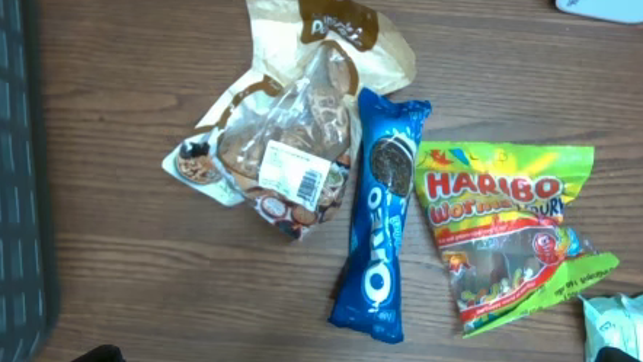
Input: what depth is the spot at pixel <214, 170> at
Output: 15.1 in
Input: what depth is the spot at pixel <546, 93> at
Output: 16.0 in
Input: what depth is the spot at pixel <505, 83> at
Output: 16.1 in
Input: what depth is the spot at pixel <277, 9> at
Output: 15.3 in
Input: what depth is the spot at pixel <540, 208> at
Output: 14.0 in
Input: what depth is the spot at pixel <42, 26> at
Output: 16.7 in
